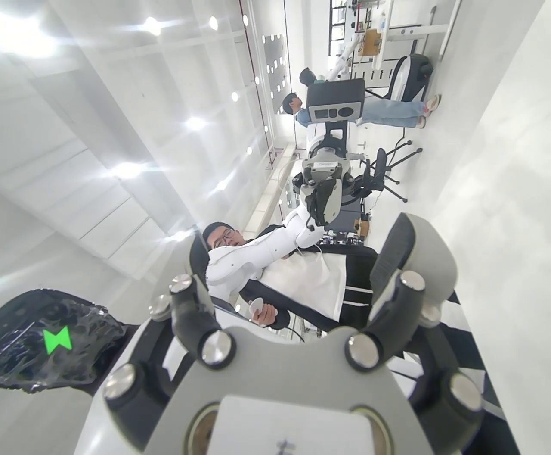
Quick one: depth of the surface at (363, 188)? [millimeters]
Looks like 2566 mm.
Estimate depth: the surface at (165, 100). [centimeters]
Roughly 353.3 cm.
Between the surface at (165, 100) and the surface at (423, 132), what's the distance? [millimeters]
I'd say 4215 mm.
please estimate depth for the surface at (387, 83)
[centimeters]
Estimated at 281.8 cm.
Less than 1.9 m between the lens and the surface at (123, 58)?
No.
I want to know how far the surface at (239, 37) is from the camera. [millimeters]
Roughly 4964 mm from the viewpoint.
